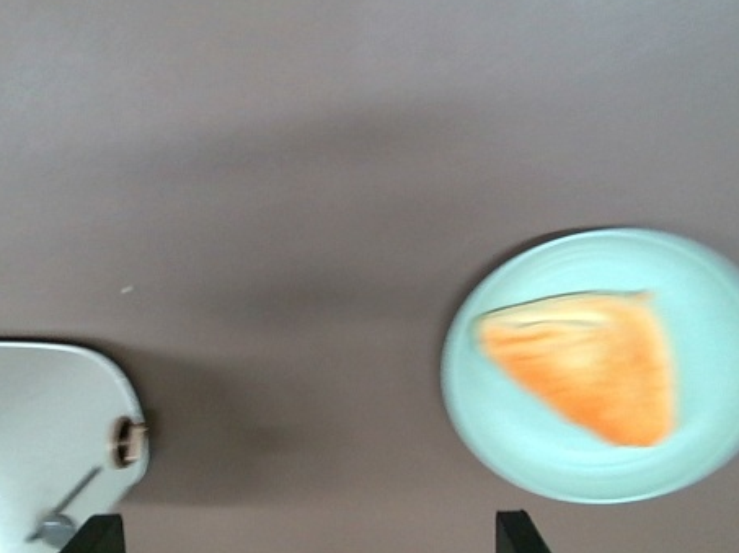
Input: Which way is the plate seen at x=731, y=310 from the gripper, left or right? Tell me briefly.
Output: Easy: right.
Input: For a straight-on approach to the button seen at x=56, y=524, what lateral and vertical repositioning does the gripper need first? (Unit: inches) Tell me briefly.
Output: Move 6.8 inches to the left and 4.5 inches down.
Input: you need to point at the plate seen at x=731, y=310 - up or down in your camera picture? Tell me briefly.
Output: It has to go up to point at the plate seen at x=731, y=310.
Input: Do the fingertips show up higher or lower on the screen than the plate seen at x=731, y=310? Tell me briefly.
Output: The fingertips are lower in the photo.
